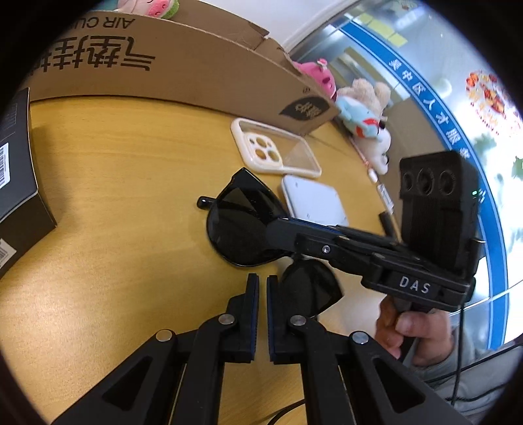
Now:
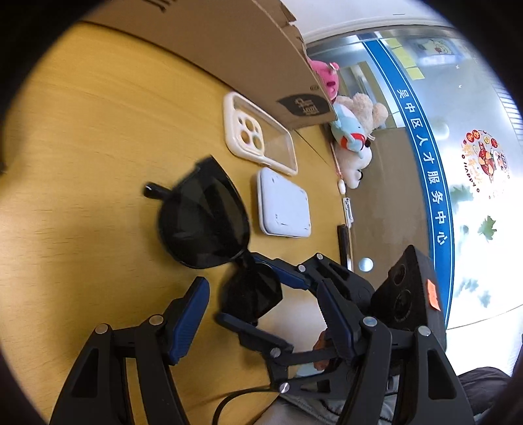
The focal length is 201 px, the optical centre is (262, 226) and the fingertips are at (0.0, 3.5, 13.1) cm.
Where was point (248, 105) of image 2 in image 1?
[255, 125]
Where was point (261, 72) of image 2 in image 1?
[253, 93]
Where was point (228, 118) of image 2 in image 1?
[241, 142]
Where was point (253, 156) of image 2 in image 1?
[274, 169]
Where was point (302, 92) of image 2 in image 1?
[297, 97]
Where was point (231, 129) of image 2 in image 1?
[246, 151]
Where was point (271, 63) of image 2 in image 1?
[258, 82]
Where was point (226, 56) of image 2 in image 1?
[217, 90]
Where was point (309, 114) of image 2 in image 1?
[313, 115]
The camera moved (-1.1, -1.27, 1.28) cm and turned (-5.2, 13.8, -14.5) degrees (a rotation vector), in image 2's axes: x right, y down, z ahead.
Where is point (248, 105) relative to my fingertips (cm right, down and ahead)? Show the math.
Same point in image 1: (255, 125)
Lens distortion: too large to triangulate
Estimated depth ≈ 19.4 cm
Right of the camera ≈ -1.5 cm
Down from the camera ≈ -13.4 cm
Offset = (right, down, depth) − fingertips = (-1.5, -13.4, 19.4) − (0.0, 3.5, 13.1) = (-1.5, -16.9, 6.3) cm
Would closing now pinch that exact spot? no
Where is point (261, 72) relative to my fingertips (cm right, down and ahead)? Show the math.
Same point in image 1: (253, 93)
Lens distortion: too large to triangulate
Estimated depth ≈ 15.3 cm
Right of the camera ≈ -0.1 cm
Down from the camera ≈ -14.9 cm
Offset = (right, down, depth) − fingertips = (-0.1, -14.9, 15.3) − (0.0, 3.5, 13.1) = (-0.1, -18.4, 2.2) cm
Would closing now pinch that exact spot? no
